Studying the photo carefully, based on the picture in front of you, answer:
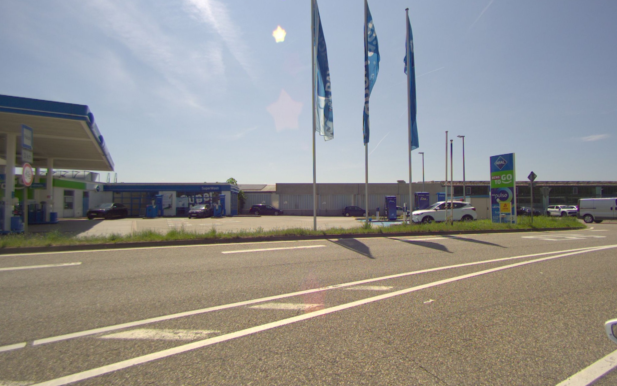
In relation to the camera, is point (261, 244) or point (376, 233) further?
point (376, 233)

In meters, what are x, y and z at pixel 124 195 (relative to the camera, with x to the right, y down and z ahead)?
(-21.59, 0.31, 37.78)

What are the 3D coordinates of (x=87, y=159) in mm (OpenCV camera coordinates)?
(-19352, -2838, 28143)

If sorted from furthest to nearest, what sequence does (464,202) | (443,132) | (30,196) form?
1. (30,196)
2. (464,202)
3. (443,132)

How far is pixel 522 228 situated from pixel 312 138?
1127 centimetres

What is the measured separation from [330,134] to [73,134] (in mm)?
15000

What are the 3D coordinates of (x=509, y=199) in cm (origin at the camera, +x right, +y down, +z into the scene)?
(1081, 32, 1708)

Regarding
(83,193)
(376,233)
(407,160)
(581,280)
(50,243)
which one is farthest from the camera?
(83,193)

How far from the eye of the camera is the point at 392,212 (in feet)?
98.6

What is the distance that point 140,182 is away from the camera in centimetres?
3784

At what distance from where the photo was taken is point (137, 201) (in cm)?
3791

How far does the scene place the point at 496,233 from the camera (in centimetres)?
1285

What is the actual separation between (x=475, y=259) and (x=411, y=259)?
1542 millimetres

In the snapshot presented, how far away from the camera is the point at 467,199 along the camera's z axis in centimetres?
2557

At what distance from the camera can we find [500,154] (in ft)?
57.4

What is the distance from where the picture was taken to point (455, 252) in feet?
26.7

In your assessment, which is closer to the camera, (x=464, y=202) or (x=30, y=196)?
(x=464, y=202)

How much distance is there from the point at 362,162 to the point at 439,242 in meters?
4.90

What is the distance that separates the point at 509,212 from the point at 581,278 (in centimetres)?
1260

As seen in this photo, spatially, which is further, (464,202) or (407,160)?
(464,202)

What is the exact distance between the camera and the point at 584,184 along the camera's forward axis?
50.5 metres

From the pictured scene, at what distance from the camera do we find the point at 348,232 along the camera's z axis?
38.4ft

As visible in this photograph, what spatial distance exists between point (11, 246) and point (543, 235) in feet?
55.2
